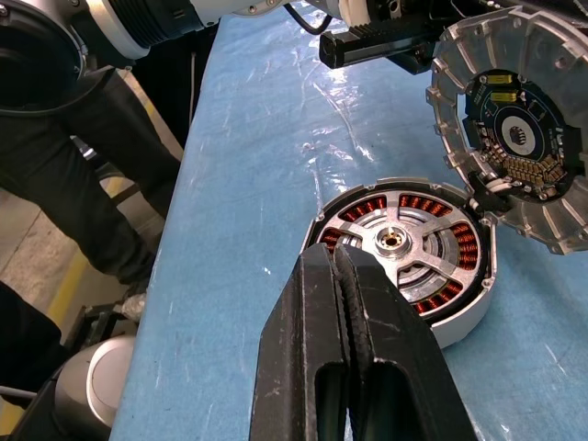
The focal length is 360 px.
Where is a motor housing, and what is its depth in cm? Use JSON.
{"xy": [457, 327], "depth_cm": 15.3}
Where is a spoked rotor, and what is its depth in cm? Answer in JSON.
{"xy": [391, 241], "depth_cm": 18.2}
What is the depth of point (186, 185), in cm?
32.7
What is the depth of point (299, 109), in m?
0.348
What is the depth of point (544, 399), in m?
0.146
